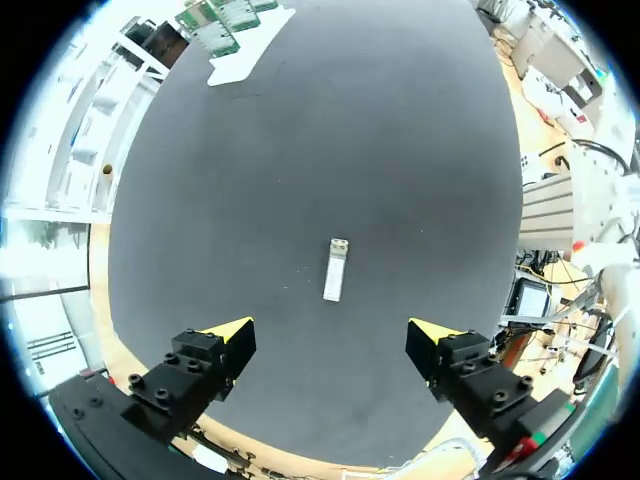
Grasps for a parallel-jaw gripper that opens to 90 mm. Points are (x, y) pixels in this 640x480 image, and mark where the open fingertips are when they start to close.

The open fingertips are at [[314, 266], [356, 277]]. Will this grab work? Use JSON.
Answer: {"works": true}

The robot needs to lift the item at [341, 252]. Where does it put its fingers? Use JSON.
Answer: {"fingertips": [[316, 266], [355, 273]]}

